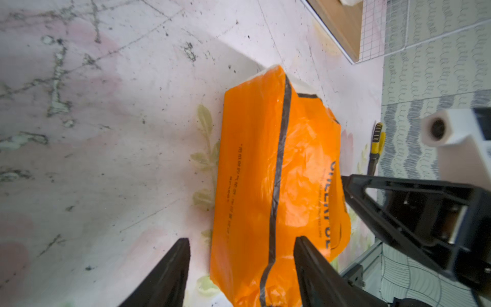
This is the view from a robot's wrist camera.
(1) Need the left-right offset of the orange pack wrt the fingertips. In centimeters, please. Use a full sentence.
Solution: The arm's lateral step to align the jaws with the orange pack is 2.3 cm right.
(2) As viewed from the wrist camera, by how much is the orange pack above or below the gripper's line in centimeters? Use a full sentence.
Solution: Viewed through the wrist-mounted camera, the orange pack is displaced vertically from the gripper's boresight by 1.4 cm up.
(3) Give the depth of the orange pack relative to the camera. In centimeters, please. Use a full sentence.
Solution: Measured from the camera, the orange pack is 10.7 cm away.
